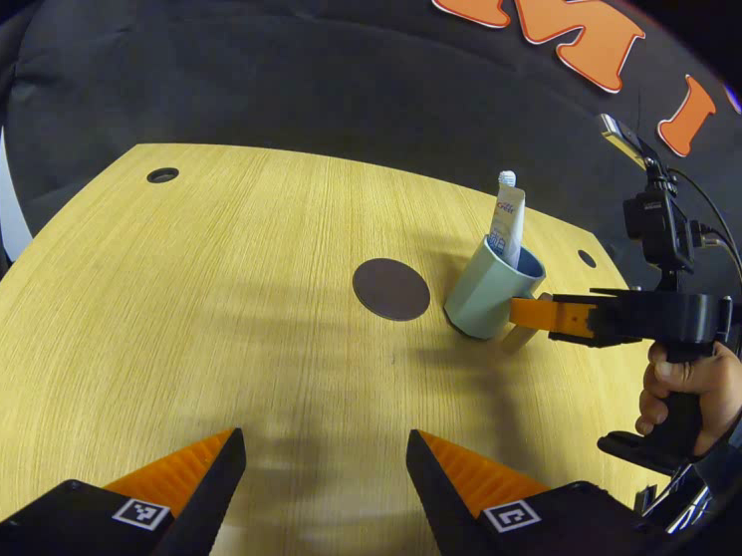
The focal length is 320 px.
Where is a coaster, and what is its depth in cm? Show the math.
Pixel: (392, 289)
Edges: (354, 271), (428, 308)
Size in pixels = √((428 - 354)² + (308 - 271)²) = 83 px
True size ≈ 8.8 cm
Distance from the camera = focal length × true size / size in pixels = 320 × 8.8 / 83 = 33.9 cm
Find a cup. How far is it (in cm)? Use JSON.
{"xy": [487, 290], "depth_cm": 26.1}
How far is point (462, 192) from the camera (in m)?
0.513
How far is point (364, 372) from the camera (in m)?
0.260
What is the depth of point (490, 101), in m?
0.365
